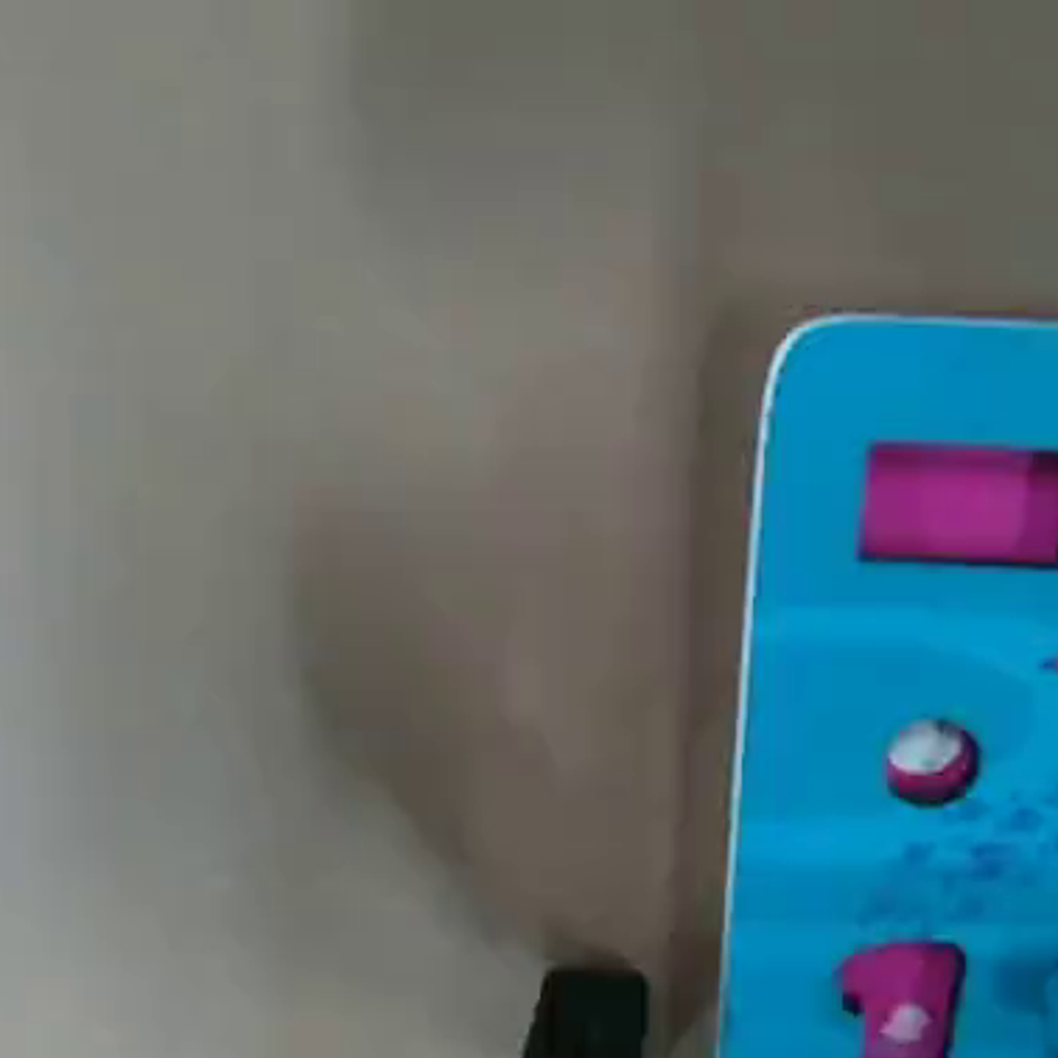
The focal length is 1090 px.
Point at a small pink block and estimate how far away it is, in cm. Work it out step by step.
Position in the image: (941, 502)
Edges: (967, 560), (972, 448)
Span in pixels = sqrt((972 - 967)^2 + (560 - 448)^2) = 112 px
Real span: about 1.3 cm
Distance from the camera = focal length * real span / span in pixels = 1090 * 1.3 / 112 = 12.7 cm
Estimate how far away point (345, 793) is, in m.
0.15
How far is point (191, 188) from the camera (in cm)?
11.9
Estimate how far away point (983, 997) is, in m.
0.15
